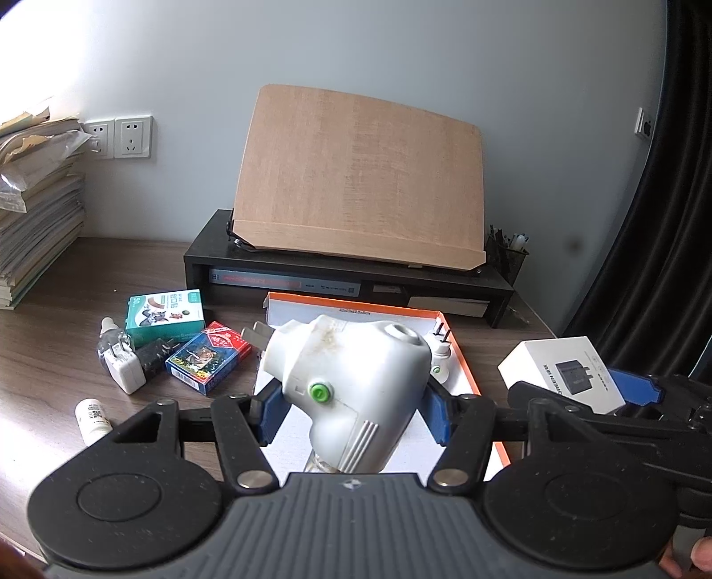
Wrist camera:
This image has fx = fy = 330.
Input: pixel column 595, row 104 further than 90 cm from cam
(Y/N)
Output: N
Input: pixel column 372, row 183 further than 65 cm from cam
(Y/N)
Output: N
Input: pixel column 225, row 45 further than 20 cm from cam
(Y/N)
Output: Y
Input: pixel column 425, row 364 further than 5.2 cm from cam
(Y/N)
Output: Y
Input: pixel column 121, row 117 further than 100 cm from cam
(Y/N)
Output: N
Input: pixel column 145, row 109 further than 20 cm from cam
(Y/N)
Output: Y
